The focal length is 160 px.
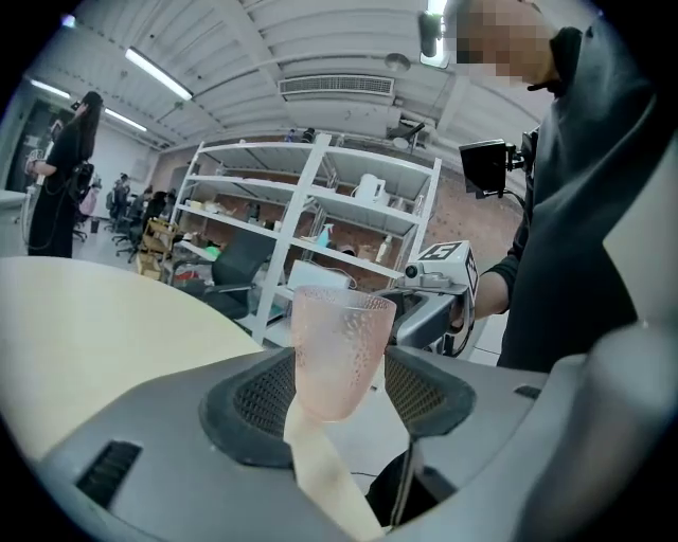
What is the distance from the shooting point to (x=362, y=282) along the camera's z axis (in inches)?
69.99

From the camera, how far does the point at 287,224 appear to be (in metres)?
1.240

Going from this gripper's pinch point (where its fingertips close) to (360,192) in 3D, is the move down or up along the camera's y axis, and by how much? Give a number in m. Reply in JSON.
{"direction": "up", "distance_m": 0.670}

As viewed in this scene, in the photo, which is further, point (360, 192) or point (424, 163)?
point (424, 163)

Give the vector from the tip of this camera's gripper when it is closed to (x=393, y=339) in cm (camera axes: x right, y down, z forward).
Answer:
(3.3, 0.2, 0.6)

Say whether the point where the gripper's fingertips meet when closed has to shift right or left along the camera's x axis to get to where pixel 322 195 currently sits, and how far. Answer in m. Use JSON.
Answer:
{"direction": "left", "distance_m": 0.153}

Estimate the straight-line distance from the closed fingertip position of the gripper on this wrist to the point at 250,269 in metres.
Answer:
1.124

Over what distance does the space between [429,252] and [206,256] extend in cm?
190.9

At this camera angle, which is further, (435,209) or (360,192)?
(435,209)

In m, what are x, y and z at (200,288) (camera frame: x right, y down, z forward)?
(-1.276, 0.177, 1.182)

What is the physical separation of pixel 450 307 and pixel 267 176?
259.5cm

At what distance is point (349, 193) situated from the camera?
1.798 metres

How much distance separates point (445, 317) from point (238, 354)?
0.361m

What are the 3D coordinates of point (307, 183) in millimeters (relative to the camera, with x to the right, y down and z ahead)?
(-273, -711, 1220)

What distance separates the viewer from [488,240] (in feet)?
4.940

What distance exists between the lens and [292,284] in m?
1.286

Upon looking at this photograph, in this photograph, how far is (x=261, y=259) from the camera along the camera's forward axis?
1.065 meters

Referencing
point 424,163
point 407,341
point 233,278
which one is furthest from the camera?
point 424,163

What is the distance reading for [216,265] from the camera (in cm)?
109.8

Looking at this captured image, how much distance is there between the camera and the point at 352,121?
4.787 feet

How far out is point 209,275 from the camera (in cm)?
132.6

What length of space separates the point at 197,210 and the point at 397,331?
236.5 cm

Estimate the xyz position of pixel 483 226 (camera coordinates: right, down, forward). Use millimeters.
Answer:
(1729, -524, 1521)

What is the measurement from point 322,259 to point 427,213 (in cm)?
121.8

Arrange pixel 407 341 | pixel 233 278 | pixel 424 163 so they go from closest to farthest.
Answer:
1. pixel 407 341
2. pixel 233 278
3. pixel 424 163

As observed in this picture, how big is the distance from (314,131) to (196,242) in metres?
1.798
